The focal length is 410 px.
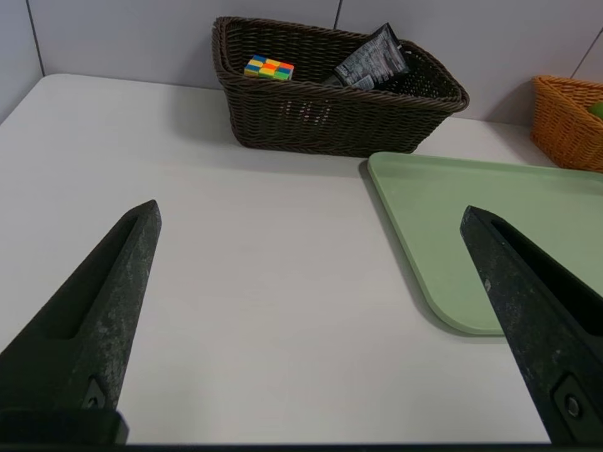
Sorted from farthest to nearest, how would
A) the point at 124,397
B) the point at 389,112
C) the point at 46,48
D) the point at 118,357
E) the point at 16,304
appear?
1. the point at 46,48
2. the point at 389,112
3. the point at 16,304
4. the point at 124,397
5. the point at 118,357

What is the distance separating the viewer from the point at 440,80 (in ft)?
1.72

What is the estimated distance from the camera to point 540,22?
0.60m

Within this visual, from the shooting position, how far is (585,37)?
0.63 m

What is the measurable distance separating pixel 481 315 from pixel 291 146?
280 millimetres

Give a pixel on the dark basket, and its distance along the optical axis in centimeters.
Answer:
(316,119), 46.5 centimeters

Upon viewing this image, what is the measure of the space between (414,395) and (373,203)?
0.22m

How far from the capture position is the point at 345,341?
30.9cm

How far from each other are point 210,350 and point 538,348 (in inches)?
9.12

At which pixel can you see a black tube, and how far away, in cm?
[370, 63], 56.0 cm

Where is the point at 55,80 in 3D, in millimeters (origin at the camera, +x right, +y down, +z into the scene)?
(-341, -202, 538)

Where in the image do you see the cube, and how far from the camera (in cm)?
(268, 66), 51.5 cm

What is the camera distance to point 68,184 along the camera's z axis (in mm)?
384

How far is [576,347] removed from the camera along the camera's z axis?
0.08 m

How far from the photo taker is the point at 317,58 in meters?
0.57

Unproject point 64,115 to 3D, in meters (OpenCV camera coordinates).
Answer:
(-0.290, -0.136, 0.477)

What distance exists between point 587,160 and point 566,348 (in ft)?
2.01

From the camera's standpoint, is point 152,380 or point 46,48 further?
point 46,48

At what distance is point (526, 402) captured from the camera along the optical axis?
0.983 ft

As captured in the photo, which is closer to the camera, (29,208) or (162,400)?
(162,400)
